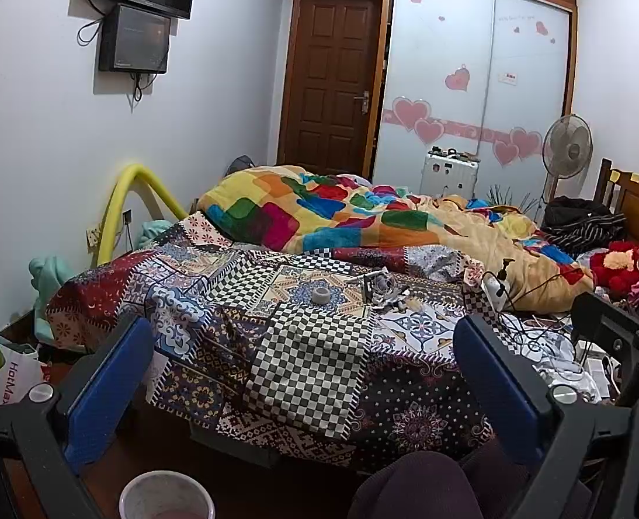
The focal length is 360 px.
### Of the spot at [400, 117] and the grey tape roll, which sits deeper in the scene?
the spot at [400, 117]

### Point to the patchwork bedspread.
[303, 353]

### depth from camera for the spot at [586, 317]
approx. 13 centimetres

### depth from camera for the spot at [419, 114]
approx. 237 centimetres

